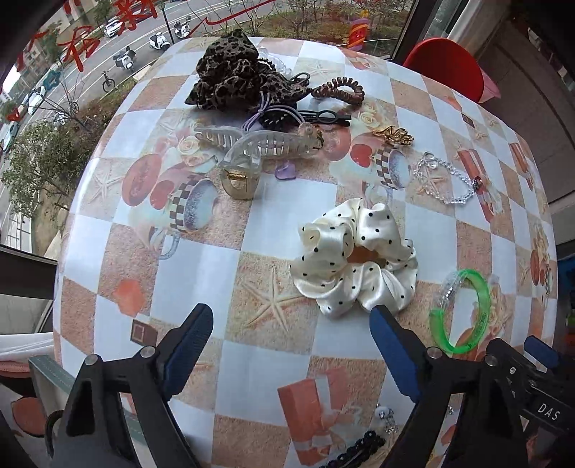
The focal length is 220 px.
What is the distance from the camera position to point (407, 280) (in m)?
0.15

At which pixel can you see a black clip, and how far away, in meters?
[323,117], 0.186 meters

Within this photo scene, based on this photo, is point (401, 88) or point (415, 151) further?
point (401, 88)

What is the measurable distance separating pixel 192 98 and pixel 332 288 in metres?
0.21

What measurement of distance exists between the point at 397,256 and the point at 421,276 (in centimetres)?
4.7

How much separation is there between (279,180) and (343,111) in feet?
0.36

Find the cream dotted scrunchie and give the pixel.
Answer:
(354,257)

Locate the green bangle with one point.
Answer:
(464, 313)

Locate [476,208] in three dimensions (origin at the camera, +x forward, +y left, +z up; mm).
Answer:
(180, -209, 41)

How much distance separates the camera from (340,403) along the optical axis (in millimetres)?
138

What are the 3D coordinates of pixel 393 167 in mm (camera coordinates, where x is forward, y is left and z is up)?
(182, -96, 73)

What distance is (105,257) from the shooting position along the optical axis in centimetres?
14.7

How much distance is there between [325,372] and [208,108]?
241 mm

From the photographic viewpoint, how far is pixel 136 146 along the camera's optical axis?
0.560ft

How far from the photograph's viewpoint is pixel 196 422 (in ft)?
0.42

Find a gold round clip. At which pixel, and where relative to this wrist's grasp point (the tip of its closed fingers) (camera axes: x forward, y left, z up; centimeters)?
[239, 182], offset (2.3, 3.7, 8.1)

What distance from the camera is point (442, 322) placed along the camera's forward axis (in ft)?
0.46

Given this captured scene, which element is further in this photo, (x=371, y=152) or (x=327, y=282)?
(x=371, y=152)

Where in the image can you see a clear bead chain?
[446, 182]

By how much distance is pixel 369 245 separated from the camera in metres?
0.13

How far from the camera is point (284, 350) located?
14.6 cm

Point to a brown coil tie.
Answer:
(340, 90)

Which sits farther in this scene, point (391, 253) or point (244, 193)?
point (244, 193)
